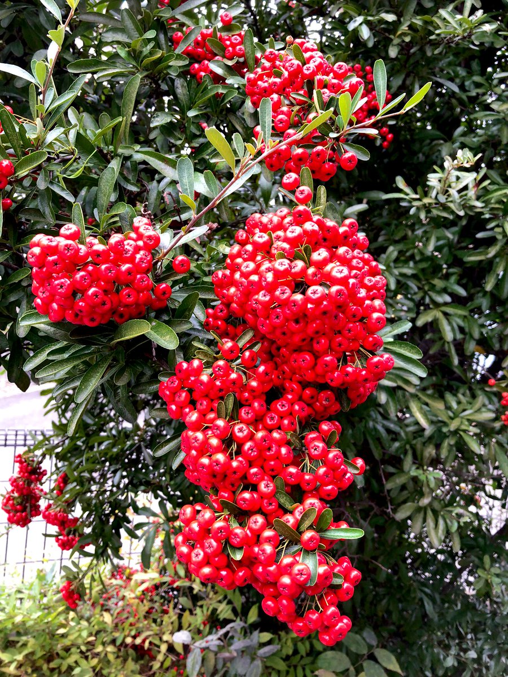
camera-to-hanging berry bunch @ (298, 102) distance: 10.8 in
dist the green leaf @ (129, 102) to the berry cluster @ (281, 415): 6.5 in
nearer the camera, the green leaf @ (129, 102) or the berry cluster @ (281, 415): The berry cluster
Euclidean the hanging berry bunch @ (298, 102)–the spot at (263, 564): 8.0 in
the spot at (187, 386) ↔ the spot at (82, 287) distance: 2.4 in
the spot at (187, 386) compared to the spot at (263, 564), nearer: The spot at (263, 564)
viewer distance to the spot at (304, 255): 9.0 in
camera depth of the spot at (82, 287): 8.4 in
